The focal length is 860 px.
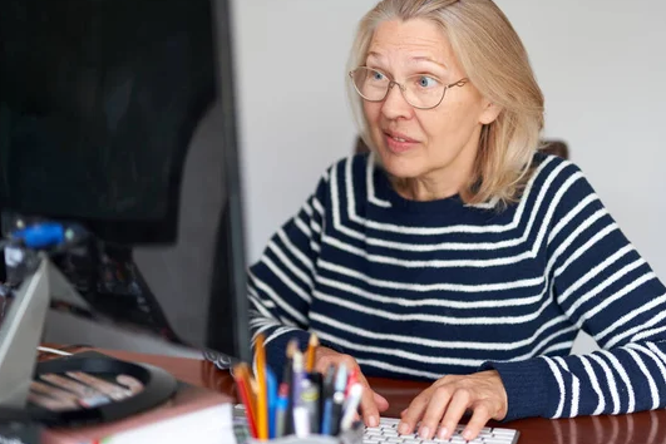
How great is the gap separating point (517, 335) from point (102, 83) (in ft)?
2.92

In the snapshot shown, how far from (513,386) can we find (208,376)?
0.42m

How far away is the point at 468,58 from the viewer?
4.56ft

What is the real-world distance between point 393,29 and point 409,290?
447 millimetres

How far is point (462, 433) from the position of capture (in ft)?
3.28

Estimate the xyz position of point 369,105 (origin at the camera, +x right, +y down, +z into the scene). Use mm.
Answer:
(61, -196, 1453)

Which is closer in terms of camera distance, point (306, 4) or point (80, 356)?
point (80, 356)

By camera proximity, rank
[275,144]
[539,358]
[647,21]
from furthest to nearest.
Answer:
[275,144]
[647,21]
[539,358]

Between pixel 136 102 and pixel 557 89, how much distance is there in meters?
1.46

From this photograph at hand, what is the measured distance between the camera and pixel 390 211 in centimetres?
157

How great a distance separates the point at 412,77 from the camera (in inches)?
55.2

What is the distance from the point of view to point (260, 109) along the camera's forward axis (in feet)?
7.63

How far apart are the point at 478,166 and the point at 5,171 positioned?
0.87m

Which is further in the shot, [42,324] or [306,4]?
[306,4]

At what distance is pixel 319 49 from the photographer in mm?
2229

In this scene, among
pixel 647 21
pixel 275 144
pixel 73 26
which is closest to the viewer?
pixel 73 26

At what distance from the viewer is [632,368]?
115 cm

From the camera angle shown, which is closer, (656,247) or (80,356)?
(80,356)

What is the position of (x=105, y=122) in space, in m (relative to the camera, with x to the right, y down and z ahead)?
(-0.21, -0.09, 0.79)

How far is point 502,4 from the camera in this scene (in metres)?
2.03

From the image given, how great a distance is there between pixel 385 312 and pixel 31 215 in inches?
30.7

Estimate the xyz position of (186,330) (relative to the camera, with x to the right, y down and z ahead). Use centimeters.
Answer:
(-13, 10, 78)

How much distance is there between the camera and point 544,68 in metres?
2.02
